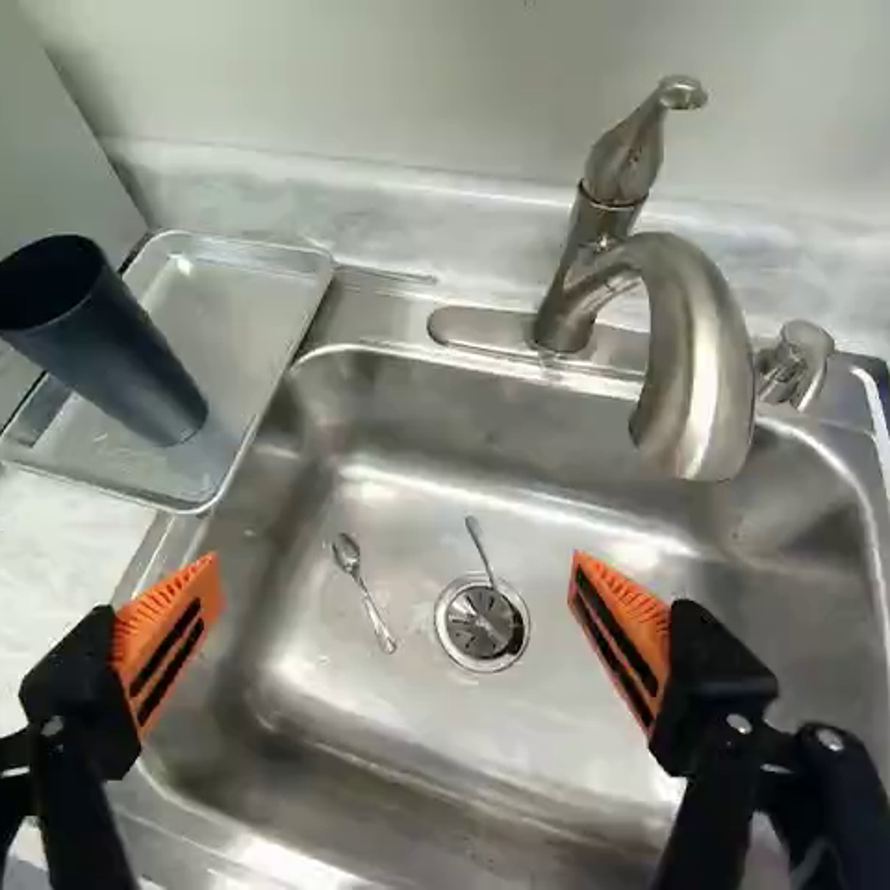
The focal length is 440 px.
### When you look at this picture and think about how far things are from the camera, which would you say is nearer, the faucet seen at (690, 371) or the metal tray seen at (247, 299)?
faucet

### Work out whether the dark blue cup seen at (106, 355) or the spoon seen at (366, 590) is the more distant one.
spoon

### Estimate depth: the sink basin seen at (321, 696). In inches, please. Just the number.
20.2

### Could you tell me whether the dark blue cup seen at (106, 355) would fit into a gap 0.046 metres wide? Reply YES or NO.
NO

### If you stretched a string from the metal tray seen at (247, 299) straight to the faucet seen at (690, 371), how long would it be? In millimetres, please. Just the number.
451

